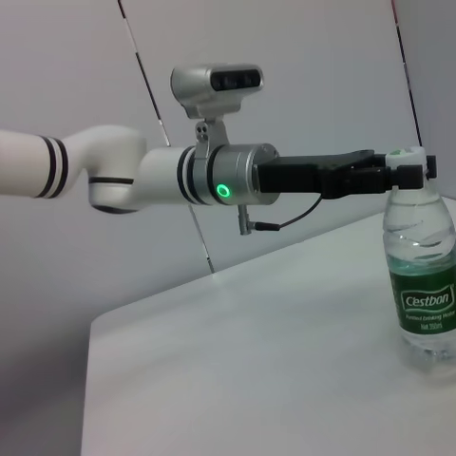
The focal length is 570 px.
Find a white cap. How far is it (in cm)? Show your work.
Location: (410, 156)
Endpoints: (385, 160), (426, 160)
Span in pixels = 426 - 385 = 41 px
Physical span: about 3.2 cm
Distance from the camera = focal length * physical span / span in pixels = 570 * 3.2 / 41 = 44.5 cm
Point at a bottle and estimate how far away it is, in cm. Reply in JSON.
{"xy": [421, 246], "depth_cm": 44.6}
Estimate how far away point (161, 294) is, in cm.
88.6
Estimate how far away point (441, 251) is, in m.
0.448
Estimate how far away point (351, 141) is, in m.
0.944
